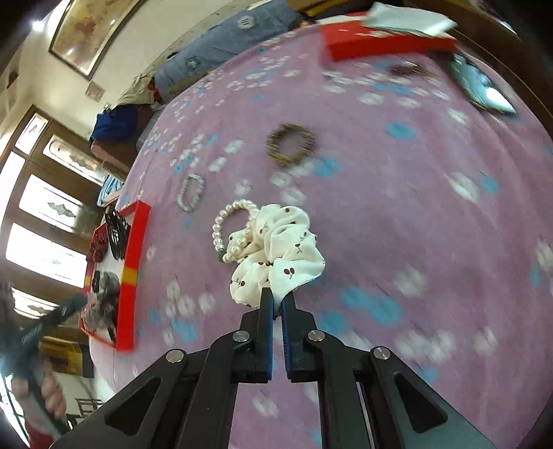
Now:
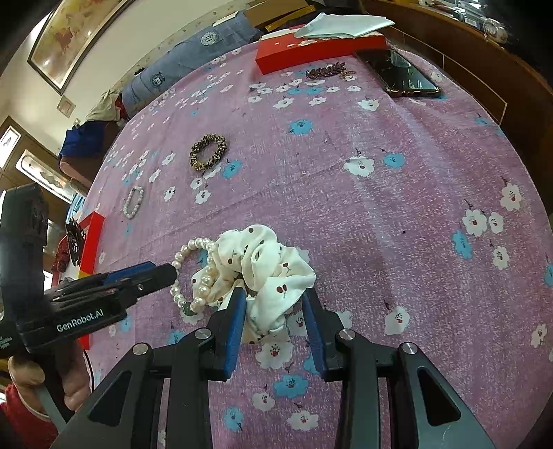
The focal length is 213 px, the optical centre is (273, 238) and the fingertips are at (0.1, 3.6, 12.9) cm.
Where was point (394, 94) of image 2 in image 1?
[479, 109]
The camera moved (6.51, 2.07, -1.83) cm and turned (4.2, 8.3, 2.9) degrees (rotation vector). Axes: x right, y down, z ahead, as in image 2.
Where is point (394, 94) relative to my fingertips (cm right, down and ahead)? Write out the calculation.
Match in image 1: (479, 109)
Lens distortion: too large to triangulate
Estimated depth ≈ 17.2 cm
Right of the camera ≈ 13.9 cm
Down from the camera ≈ -16.4 cm
Offset = (right, down, depth) − fingertips = (13.9, -16.4, 17.2) − (0.1, 3.6, 12.9) = (13.8, -20.0, 4.3) cm
Between the fingers? no
